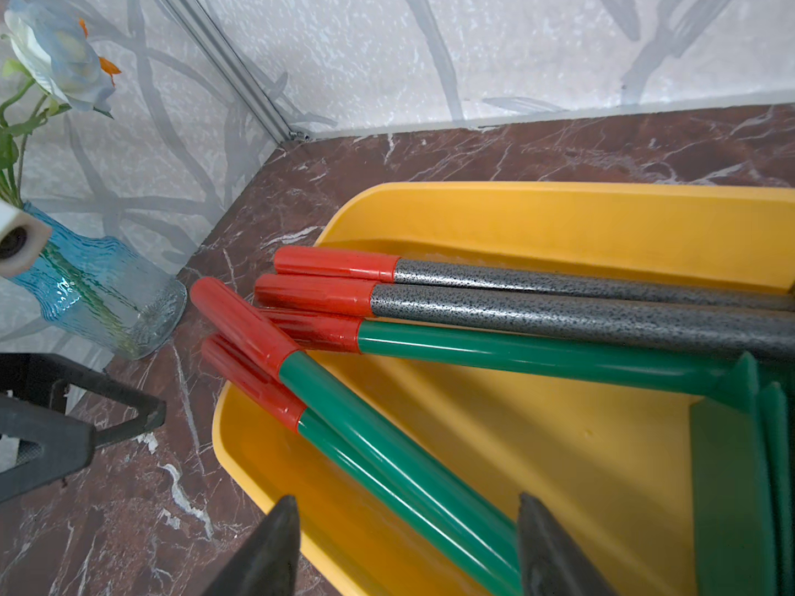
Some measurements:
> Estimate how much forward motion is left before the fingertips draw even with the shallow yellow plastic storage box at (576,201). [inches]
The shallow yellow plastic storage box at (576,201): 7.3in.
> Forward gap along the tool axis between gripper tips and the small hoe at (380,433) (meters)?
0.085m in the pointing direction.
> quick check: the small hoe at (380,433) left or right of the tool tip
Confirmed: left.
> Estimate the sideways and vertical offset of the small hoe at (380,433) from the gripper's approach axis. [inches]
It's 0.6in to the left and 2.4in down in the gripper's frame.
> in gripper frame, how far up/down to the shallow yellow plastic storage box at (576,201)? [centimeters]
It's 3.2cm up.
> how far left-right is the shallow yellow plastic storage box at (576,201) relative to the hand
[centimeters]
About 11.1cm to the right.
